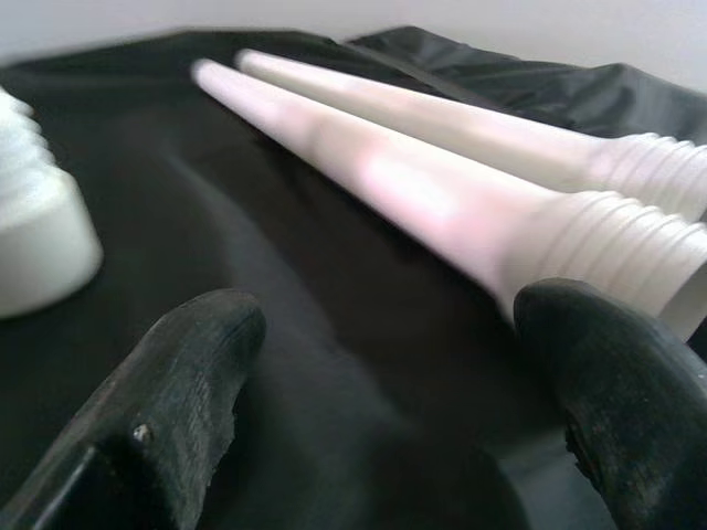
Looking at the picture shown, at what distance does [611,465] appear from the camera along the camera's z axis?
0.068m

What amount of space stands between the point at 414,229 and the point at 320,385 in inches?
2.28

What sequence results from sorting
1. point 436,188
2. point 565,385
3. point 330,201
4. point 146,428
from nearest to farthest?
point 146,428
point 565,385
point 436,188
point 330,201

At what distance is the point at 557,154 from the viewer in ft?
0.457

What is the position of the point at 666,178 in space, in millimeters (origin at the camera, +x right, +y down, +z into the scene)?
(77, -20, 108)

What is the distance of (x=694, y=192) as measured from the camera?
0.331 feet

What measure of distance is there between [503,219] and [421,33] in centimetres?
41.2

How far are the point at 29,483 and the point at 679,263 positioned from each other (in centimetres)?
11.0

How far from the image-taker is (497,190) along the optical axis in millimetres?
125

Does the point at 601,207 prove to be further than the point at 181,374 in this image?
Yes

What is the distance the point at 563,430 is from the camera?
3.76 inches

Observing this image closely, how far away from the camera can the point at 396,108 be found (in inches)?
7.86

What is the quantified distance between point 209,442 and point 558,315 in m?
0.065

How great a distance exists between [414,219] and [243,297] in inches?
2.68

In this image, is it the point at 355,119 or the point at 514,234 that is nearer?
the point at 514,234

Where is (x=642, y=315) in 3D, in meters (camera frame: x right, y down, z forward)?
(0.046, 0.009, 0.071)

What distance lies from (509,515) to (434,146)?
0.380 ft

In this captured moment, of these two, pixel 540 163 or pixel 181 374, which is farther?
pixel 540 163

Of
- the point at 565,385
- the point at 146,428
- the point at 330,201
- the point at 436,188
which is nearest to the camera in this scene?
the point at 146,428

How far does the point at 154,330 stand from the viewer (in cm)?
7.2

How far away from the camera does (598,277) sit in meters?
0.094

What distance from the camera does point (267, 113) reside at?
0.231 m

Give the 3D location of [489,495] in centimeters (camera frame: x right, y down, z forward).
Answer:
(2.7, 4.6, 8.7)
